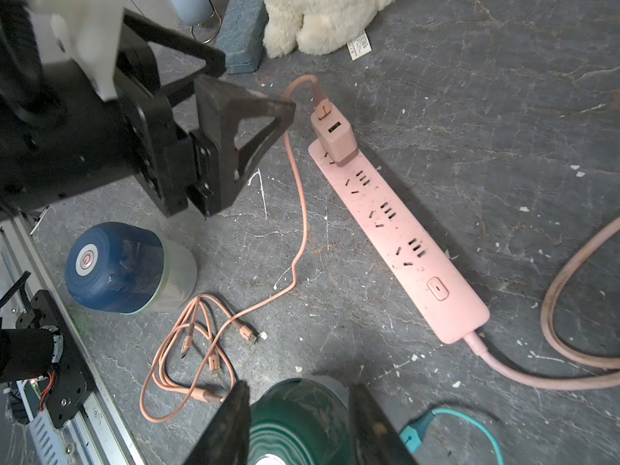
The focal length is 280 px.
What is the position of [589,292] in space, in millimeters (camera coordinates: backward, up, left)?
(-230, -45, -224)

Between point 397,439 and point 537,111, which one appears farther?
point 537,111

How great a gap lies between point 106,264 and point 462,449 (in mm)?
341

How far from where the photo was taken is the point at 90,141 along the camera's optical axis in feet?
0.412

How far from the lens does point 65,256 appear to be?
442 millimetres

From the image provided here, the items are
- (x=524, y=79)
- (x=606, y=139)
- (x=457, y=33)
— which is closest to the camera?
(x=606, y=139)

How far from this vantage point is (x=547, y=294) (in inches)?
9.30

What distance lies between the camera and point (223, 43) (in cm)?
39.6

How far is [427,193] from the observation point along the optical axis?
289 millimetres

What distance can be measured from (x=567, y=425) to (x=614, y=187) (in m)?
0.185

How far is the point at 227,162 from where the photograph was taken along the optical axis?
150mm

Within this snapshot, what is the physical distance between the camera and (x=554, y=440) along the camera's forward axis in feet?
0.700

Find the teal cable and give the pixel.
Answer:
(478, 424)

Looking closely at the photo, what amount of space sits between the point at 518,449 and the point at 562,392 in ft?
0.173

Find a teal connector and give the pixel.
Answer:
(413, 432)

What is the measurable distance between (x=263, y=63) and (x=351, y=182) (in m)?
0.245

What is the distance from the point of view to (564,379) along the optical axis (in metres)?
0.219

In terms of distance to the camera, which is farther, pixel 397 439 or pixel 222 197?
pixel 222 197

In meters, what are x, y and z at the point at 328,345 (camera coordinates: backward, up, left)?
(-0.280, -0.106, -0.018)
